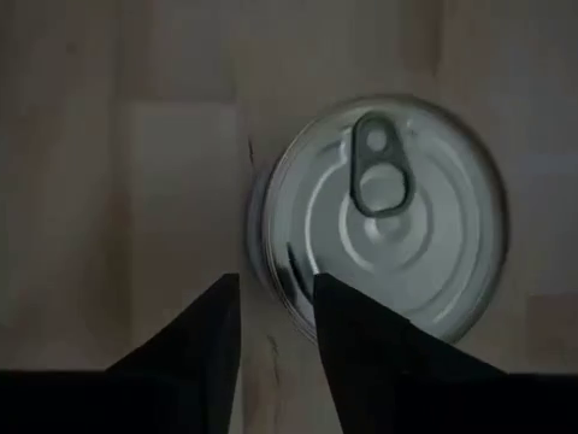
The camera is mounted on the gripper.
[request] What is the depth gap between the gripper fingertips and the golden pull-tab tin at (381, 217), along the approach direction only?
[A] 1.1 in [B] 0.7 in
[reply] B
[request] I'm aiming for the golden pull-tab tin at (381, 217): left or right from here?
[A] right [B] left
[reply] A
